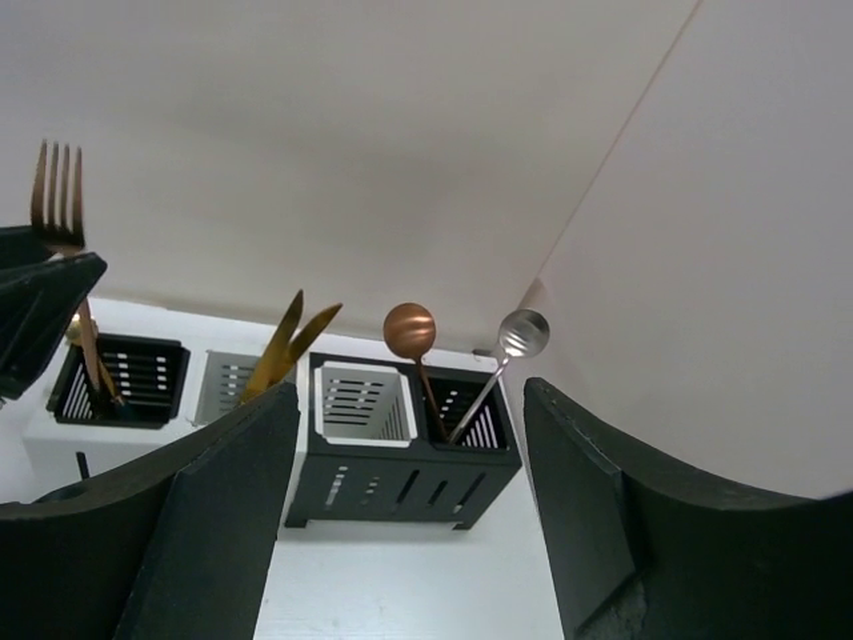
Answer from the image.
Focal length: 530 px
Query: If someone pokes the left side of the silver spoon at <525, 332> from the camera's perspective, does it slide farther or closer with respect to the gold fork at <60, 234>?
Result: Farther
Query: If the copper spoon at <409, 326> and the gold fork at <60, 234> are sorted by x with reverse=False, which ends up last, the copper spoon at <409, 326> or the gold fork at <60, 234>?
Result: The copper spoon
